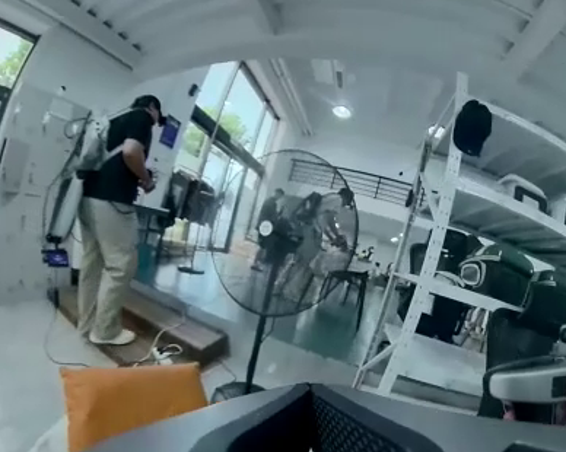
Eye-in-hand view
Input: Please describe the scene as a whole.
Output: This is a bright indoor space with white walls, tall windows and a railing along an upper level. Someone wearing a backpack stands on a low platform at the left, and others are busy further back. Metal racks holding bags and other items fill the right side.
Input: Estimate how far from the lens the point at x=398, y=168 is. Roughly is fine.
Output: 6.5 m
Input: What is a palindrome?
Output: A palindrome is a word or phrase that reads the same forwards and backwards, such as "level".
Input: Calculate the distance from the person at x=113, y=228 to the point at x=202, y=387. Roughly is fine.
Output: 1.0 m
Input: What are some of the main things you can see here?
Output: People, a fan, shelves, bags, windows, a table.
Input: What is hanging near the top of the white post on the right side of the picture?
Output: It looks like a dark cap hanging from the post.
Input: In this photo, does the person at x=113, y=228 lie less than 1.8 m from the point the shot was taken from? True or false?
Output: true
